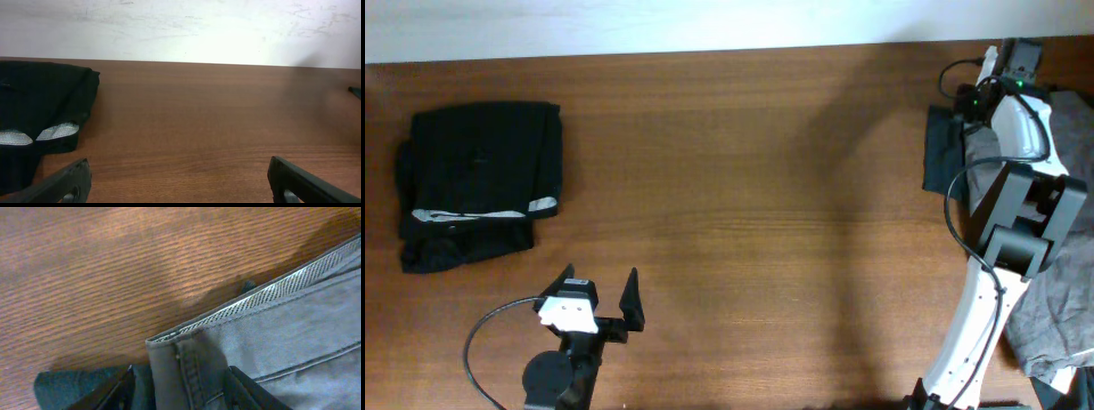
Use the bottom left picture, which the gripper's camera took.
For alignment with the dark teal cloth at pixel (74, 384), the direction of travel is left.
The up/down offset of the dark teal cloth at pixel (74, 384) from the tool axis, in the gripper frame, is 0.008 meters down.
